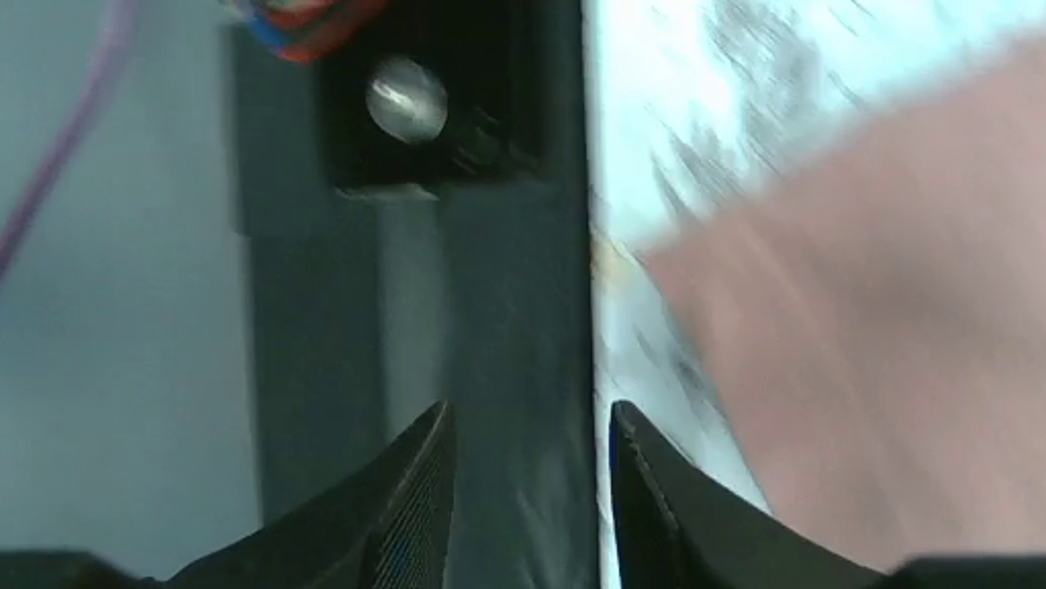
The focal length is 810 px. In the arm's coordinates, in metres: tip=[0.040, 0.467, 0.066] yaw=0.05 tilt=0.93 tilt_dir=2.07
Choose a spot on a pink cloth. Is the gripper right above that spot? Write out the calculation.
Pink cloth: at (938, 326)
Spot straight below the gripper: (633, 386)
Error right in the image ≈ 0.065 m
Error up in the image ≈ 0.018 m
Image right, in the arm's axes = (cos(yaw), sin(yaw)) = (cos(0.05), sin(0.05)) = (0.999, 0.050)
Image up, in the arm's axes = (-sin(yaw), cos(yaw)) = (-0.050, 0.999)
Move = error right × image right + error up × image up = 0.065 × (0.999, 0.050) + 0.018 × (-0.050, 0.999) = (0.064, 0.021) m
Goal = tip + move = (0.040, 0.467) + (0.064, 0.021) = (0.104, 0.488) m
Distance to move = √(0.064² + 0.021²) = 0.067 m
Lined up (within 0.02 m)? 0.067 ≥ 0.02, so no
